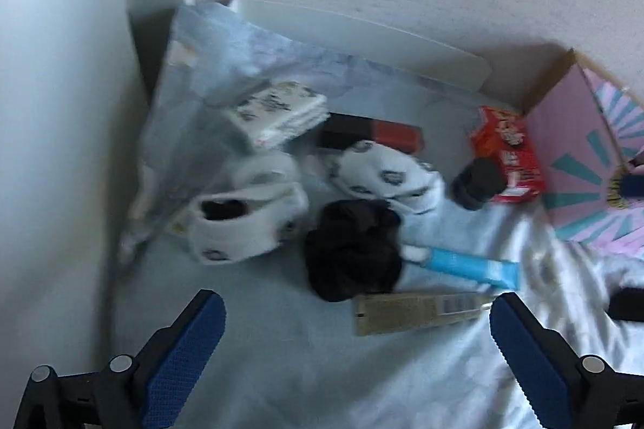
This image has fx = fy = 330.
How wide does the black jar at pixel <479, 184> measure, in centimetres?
3.1 cm
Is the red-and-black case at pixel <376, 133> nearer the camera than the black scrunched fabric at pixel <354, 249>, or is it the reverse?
The black scrunched fabric
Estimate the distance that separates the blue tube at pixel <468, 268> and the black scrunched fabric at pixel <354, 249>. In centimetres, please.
8.5 cm
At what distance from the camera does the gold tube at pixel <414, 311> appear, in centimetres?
19.9 cm
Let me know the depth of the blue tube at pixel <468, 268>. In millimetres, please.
220 mm
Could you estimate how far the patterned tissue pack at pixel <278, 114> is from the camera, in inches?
8.0 in
